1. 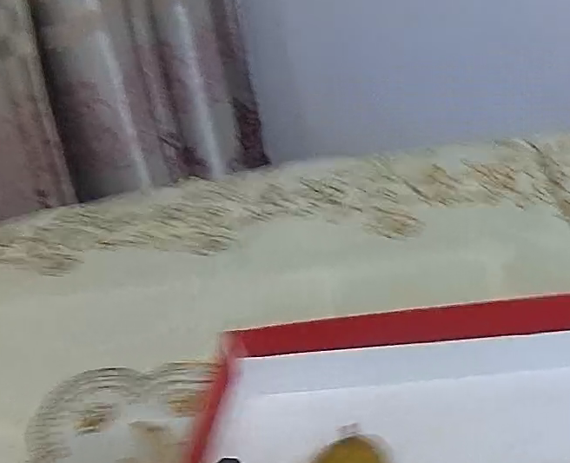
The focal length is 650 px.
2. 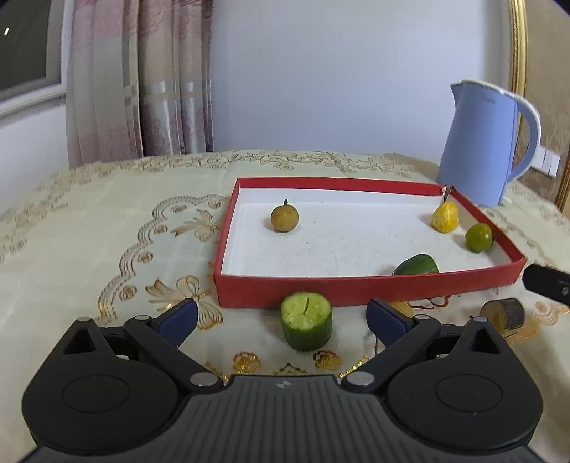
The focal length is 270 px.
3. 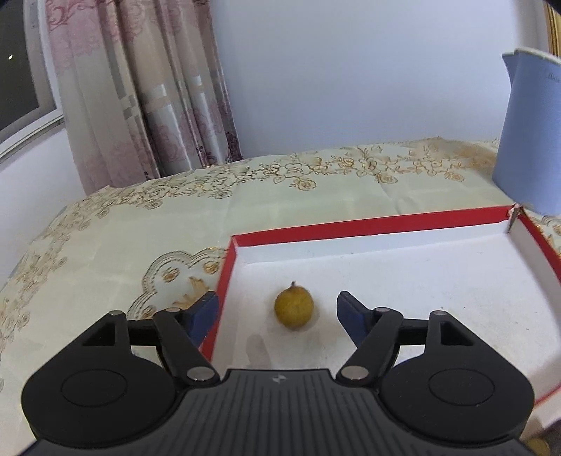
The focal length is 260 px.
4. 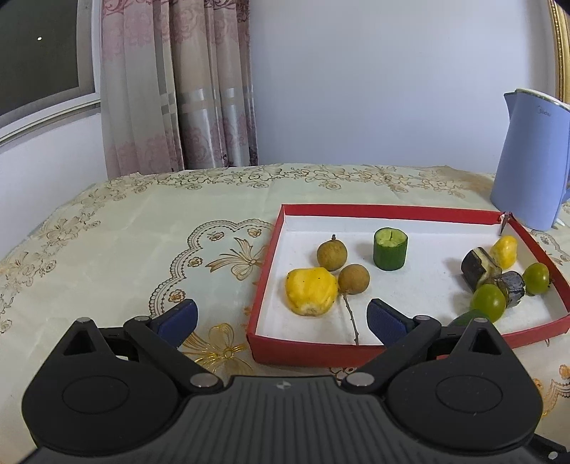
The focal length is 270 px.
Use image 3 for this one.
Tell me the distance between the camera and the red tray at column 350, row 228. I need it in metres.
0.237 meters
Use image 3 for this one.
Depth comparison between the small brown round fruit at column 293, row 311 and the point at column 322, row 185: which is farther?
The point at column 322, row 185
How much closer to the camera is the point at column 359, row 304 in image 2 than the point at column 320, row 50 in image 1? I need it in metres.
0.979 meters
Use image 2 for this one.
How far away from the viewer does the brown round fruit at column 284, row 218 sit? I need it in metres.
0.276 meters
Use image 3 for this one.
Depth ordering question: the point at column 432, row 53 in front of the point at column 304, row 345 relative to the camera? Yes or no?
No
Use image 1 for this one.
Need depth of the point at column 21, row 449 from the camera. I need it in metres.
0.300 meters
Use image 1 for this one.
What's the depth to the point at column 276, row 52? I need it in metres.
1.225 meters
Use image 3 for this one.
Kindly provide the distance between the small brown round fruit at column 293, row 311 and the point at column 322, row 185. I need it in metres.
0.219 meters
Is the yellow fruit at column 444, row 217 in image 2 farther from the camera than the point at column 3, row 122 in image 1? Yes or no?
No
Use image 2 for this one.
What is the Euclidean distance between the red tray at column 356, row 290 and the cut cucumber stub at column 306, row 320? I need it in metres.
0.054 meters
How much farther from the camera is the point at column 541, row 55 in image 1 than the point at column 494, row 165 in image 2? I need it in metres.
0.620 meters
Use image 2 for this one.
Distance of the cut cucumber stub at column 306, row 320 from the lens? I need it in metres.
0.157 meters
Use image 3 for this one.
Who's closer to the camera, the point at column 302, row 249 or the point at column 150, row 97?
The point at column 302, row 249
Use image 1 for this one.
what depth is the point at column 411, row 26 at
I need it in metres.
1.077 meters
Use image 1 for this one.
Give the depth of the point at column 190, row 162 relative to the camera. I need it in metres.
1.081 meters
